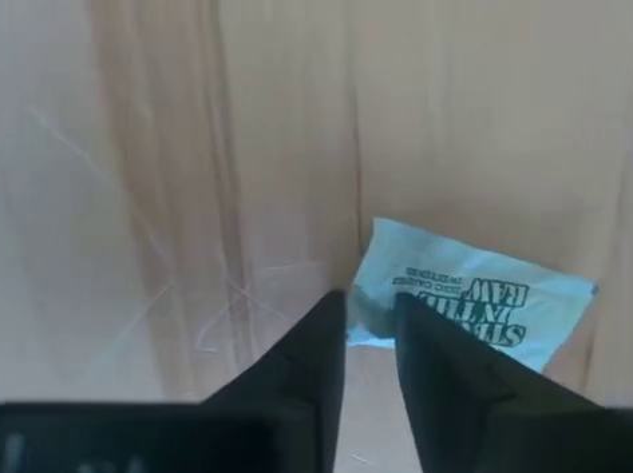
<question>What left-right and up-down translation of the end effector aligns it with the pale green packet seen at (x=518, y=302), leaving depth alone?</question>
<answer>3.2 centimetres right; 0.9 centimetres up</answer>
